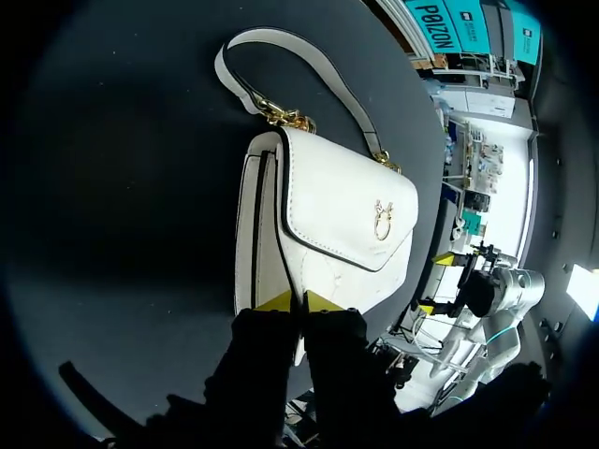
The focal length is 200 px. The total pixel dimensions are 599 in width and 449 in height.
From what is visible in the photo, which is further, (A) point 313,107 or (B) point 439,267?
(B) point 439,267

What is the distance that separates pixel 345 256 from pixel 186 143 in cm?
12.1

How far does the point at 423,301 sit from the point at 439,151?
1.624 feet

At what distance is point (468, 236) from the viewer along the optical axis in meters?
3.123

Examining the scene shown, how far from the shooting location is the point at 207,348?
0.133 metres

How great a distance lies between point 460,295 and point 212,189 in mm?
441

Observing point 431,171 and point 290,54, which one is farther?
point 431,171

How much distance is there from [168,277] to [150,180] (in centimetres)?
6.3

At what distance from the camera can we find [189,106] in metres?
0.091

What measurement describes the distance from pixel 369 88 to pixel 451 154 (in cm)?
439.7

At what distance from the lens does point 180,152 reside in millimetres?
96

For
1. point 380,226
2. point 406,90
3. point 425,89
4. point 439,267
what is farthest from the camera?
point 439,267

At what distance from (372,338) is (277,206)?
50.4cm

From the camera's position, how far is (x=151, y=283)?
0.098 metres

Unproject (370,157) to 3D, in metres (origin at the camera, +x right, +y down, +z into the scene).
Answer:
(0.086, -0.079, 0.221)

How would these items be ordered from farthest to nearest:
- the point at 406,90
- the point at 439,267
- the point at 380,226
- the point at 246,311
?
the point at 439,267, the point at 406,90, the point at 380,226, the point at 246,311

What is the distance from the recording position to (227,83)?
0.097 meters

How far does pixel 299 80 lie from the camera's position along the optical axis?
0.135 meters

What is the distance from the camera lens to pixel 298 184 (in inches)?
3.73

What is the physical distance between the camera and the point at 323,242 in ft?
0.354

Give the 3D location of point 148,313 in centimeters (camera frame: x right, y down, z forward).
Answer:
(-10.5, 6.3, 9.7)

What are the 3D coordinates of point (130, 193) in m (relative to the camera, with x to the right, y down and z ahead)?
(-0.095, -0.017, 0.081)

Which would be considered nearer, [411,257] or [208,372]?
[208,372]
